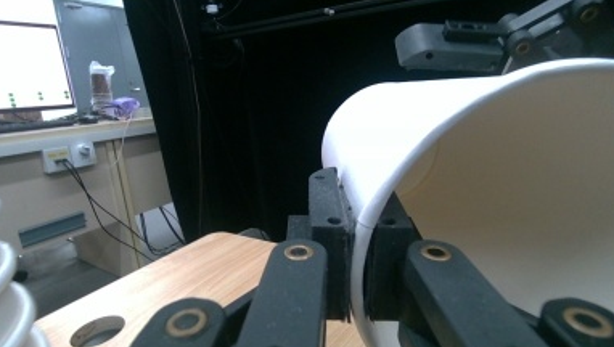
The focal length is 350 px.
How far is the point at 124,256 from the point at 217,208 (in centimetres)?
51.1

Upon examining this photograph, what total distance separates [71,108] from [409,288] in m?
1.887

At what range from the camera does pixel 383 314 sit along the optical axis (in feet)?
0.268

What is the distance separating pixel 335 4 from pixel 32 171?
46.23 inches

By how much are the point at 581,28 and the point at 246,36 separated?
1250 millimetres

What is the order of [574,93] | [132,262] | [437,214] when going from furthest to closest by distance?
1. [132,262]
2. [437,214]
3. [574,93]

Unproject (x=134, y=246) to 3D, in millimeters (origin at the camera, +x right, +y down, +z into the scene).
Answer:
(-771, 326, 1548)

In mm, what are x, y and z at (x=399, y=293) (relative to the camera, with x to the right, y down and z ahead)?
(21, 28, 80)

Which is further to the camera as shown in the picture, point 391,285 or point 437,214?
point 437,214

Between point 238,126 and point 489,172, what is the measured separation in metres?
1.344

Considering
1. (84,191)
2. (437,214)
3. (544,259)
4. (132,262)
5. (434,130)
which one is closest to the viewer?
(434,130)

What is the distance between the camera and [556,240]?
0.471ft

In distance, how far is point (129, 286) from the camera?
0.443m

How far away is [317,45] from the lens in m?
1.163

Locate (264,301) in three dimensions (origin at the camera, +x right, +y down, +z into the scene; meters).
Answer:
(-0.007, 0.022, 0.059)

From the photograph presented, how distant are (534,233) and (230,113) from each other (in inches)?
53.53

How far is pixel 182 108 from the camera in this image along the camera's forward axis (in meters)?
1.370

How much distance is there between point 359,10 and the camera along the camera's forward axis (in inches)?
39.49

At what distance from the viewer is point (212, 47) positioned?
135.3 cm

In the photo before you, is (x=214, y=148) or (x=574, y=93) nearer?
(x=574, y=93)

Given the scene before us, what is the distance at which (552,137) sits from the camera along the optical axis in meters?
0.126

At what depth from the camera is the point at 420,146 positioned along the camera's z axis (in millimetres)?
75
